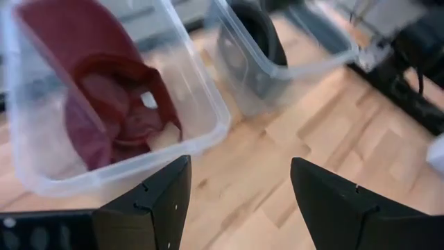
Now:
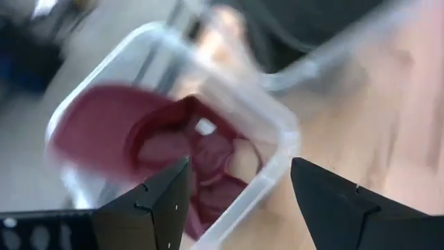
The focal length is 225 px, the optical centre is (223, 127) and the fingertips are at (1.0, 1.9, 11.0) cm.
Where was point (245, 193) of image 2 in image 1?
[146, 155]
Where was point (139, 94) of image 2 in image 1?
[118, 32]
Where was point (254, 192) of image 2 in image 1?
[155, 158]
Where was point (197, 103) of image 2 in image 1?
[156, 78]
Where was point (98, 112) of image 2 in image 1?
[70, 19]
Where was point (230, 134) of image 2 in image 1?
[169, 116]
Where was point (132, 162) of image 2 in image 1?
[74, 81]
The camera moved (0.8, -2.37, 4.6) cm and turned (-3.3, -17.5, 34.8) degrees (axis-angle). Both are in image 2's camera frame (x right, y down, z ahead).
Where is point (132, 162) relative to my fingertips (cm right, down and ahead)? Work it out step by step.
Same point in image 1: (74, 81)
Lens distortion: small, but the shift is too small to rely on once the turn is undone
Depth by eye ~ 28.0 cm
Right of the camera = (x - centre x) * depth / focal length = (132 - 223) * 28.0 / 225 = -11.3 cm
Down from the camera = (y - centre y) * depth / focal length = (162 - 127) * 28.0 / 225 = 4.4 cm
Offset = (right, down, depth) - fingertips = (-11.3, 4.4, 28.0) - (1.0, 1.9, 11.0) = (-12.3, 2.5, 17.0) cm
Between the fingers? no
